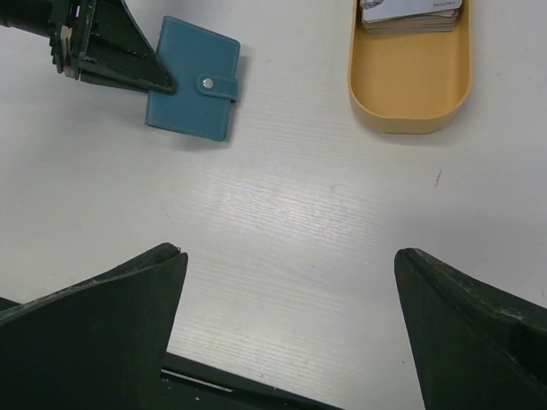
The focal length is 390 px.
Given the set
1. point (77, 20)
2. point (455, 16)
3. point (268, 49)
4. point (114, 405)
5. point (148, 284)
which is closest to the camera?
point (114, 405)

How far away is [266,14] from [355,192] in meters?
0.21

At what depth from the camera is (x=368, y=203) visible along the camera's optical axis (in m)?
0.35

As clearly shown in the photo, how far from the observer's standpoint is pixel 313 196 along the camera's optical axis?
0.36 meters

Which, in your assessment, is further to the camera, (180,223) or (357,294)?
(180,223)

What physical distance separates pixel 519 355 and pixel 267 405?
0.31 meters

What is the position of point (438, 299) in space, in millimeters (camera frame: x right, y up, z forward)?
(45, -26, 103)

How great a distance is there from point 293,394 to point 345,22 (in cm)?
35.8

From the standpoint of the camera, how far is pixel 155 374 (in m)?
0.12

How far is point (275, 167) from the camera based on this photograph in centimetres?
37.4

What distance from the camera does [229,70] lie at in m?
0.38

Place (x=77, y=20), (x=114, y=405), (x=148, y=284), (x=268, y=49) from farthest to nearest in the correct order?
1. (x=268, y=49)
2. (x=77, y=20)
3. (x=148, y=284)
4. (x=114, y=405)

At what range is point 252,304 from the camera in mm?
354

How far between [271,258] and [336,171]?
10.2 centimetres

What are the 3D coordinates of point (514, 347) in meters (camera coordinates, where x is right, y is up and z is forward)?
(0.044, -0.026, 0.067)

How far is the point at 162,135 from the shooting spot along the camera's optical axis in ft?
1.34

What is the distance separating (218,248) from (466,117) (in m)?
0.26

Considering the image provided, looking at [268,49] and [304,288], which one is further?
[268,49]

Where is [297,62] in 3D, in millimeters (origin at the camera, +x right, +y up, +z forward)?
(24, 145, 390)

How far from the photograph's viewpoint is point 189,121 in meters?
0.37

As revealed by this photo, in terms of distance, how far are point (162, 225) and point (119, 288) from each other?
0.30 m

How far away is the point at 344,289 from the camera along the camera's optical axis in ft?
1.11

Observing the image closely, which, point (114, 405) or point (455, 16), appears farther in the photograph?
point (455, 16)
